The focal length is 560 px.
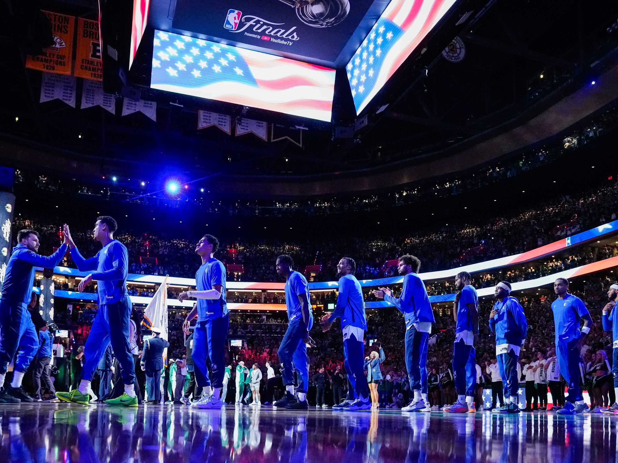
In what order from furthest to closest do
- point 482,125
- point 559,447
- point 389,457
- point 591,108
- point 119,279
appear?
point 482,125, point 591,108, point 119,279, point 559,447, point 389,457

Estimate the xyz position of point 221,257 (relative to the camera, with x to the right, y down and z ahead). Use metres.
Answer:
(-6.09, 1.80, 38.76)

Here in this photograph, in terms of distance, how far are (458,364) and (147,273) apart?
102 feet

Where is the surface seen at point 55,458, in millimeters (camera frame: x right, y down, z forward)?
(-608, 545, 1345)

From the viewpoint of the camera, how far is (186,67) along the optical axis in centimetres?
948

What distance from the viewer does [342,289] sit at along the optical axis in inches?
273

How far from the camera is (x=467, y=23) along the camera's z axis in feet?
24.7

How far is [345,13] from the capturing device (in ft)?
28.1

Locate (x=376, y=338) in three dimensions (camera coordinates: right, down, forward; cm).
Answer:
(392, 620, 3247)

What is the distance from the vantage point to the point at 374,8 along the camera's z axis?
849 centimetres

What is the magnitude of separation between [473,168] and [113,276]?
88.0ft

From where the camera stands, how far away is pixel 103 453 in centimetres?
148

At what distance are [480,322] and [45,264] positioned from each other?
26.3 meters

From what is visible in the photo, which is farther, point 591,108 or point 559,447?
point 591,108

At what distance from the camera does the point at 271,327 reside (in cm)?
3542

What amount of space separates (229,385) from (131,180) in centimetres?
1861

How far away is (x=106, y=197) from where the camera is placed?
33.4m

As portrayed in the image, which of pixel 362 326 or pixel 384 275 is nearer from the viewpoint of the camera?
pixel 362 326

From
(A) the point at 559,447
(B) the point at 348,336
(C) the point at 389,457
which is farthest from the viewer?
(B) the point at 348,336

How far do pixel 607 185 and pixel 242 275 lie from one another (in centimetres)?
2273

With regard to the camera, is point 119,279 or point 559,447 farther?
point 119,279

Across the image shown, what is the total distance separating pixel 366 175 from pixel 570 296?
27794mm

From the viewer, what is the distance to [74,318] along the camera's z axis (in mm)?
31676
